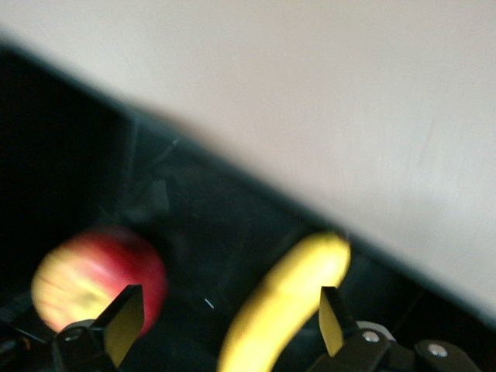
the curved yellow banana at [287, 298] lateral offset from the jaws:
Right: 3.5 centimetres
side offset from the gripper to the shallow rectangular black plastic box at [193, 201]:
Left: 3.5 centimetres
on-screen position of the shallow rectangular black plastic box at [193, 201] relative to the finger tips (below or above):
Above
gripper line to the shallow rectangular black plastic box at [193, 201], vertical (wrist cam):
Up: 4.6 centimetres
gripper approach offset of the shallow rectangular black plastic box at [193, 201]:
7.9 centimetres
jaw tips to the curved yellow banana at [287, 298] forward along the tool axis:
3.2 centimetres
